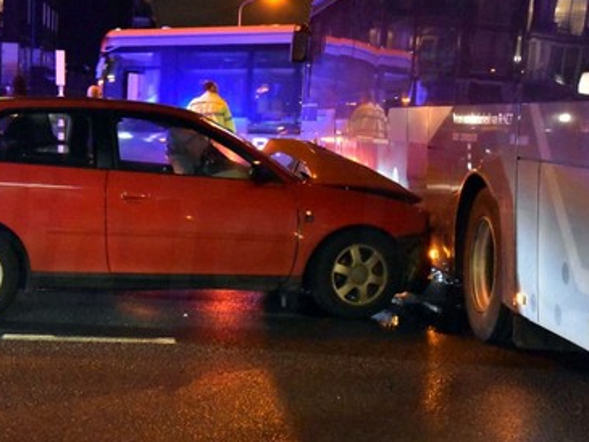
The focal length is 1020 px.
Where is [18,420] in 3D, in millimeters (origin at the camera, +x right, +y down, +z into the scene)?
(-1454, 1050, 5340)

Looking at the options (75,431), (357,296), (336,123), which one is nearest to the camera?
(75,431)

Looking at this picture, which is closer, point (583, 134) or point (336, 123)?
point (583, 134)

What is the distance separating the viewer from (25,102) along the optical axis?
7598 millimetres

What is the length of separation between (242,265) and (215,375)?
1.50m

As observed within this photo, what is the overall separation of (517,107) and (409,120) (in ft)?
8.45

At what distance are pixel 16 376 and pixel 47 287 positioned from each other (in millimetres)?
1488

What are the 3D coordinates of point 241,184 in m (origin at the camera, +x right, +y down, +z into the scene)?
(-0.40, -0.27, 7.77)

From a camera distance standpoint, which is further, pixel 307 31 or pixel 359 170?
pixel 307 31

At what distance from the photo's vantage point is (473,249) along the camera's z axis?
757 centimetres

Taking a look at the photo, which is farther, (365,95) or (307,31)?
(307,31)

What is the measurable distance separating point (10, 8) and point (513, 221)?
170 ft

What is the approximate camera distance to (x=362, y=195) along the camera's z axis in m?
8.04

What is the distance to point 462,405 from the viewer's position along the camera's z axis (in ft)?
19.4

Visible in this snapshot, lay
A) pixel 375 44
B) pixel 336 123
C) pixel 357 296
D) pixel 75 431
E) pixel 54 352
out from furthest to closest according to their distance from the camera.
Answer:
pixel 336 123 → pixel 375 44 → pixel 357 296 → pixel 54 352 → pixel 75 431

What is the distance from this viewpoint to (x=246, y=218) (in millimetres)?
7707

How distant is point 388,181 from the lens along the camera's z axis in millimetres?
8391

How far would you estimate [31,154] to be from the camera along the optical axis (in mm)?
7551

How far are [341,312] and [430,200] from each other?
4.15 ft

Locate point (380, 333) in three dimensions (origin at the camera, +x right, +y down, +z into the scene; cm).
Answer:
(65, 86, 783)

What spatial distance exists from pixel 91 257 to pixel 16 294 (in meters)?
1.09

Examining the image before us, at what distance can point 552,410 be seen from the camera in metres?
5.91

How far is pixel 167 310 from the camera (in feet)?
27.8
